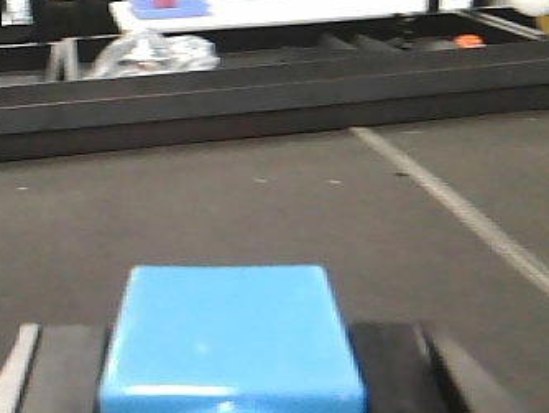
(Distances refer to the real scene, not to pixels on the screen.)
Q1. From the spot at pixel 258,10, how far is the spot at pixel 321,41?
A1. ~442 mm

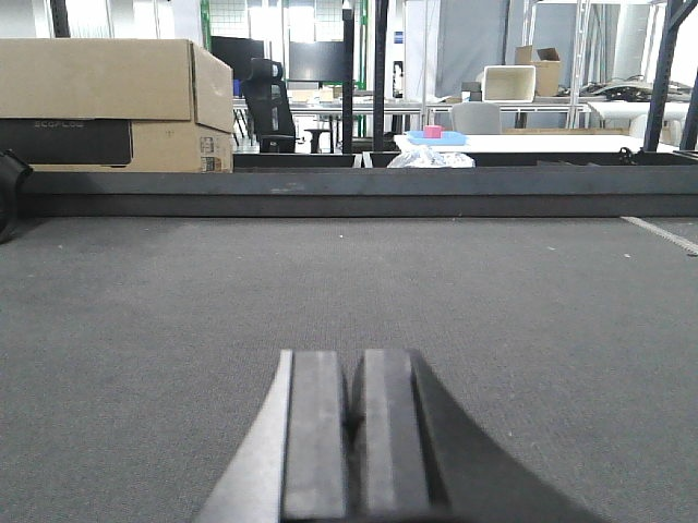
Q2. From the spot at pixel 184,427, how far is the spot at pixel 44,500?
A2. ~90 mm

